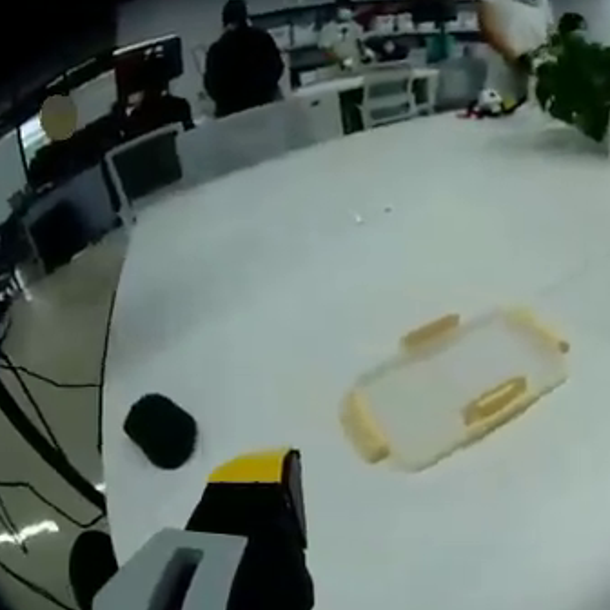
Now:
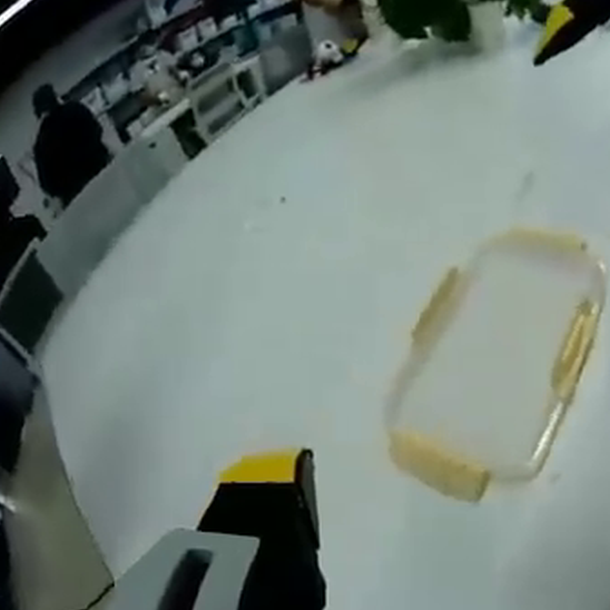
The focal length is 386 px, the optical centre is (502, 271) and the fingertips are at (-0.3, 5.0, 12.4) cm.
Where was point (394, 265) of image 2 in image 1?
[428, 295]
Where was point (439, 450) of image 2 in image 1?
[371, 420]
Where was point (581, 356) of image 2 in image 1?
[503, 415]
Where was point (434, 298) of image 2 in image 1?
[429, 326]
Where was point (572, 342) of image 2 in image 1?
[493, 398]
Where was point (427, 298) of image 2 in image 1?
[425, 322]
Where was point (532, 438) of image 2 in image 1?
[432, 447]
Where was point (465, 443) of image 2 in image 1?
[388, 426]
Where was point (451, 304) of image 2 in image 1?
[444, 338]
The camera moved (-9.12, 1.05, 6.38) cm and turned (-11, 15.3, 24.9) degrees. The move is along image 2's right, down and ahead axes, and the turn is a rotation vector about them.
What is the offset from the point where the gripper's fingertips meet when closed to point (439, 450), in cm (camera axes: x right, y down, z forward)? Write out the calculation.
Match in image 1: (371, 420)
Lens distortion: large, but it has little effect on this depth
Without the rotation = (371, 420) rotated by (11, -15.3, -24.9) degrees = (326, 417)
Shift in x = 326 - 439 = -113 px
Pixels from centre = 326 - 502 = -176 px
Depth = (focal length * move right - pixels from centre * move ahead) / shift = (386 * (-9.12) - (-176) * 6.38) / (-113) = (-3520.32 - (-1122.88)) / (-113) = -2397.44 / (-113) = 21.2 cm
Right of the camera ≈ -3.7 cm
Down from the camera ≈ 10.7 cm
Offset = (right, down, depth) - fingertips = (-3.7, 10.7, 21.2) - (-0.3, 5.0, 12.4) = (-3.4, 5.7, 8.8) cm
Is that point where the fingertips would close? no
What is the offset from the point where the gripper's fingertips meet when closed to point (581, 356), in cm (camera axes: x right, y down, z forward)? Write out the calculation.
Match in image 1: (503, 415)
Lens distortion: small
Without the rotation = (503, 415) rotated by (11, -15.3, -24.9) degrees = (447, 347)
Shift in x = 447 - 581 = -134 px
Pixels from centre = 447 - 502 = -55 px
Depth = (focal length * move right - pixels from centre * move ahead) / shift = (386 * (-9.12) - (-55) * 6.38) / (-134) = (-3520.32 - (-350.9)) / (-134) = -3169.42 / (-134) = 23.7 cm
Right of the camera ≈ 5.1 cm
Down from the camera ≈ 5.4 cm
Offset = (right, down, depth) - fingertips = (5.1, 5.4, 23.7) - (-0.3, 5.0, 12.4) = (5.4, 0.4, 11.3) cm
Is that point where the fingertips would close? no
